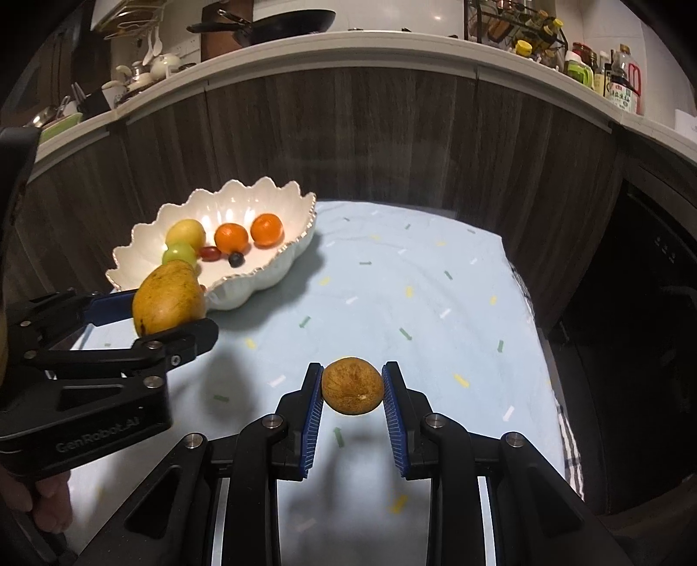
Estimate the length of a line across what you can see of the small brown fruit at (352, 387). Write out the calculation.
Actual size ≈ 2.5 cm
Edges: (352, 357), (352, 415)
Size in the image = 415 - 357 = 58 px
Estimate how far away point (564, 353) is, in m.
0.583
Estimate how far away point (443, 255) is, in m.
0.334
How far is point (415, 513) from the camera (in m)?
0.131
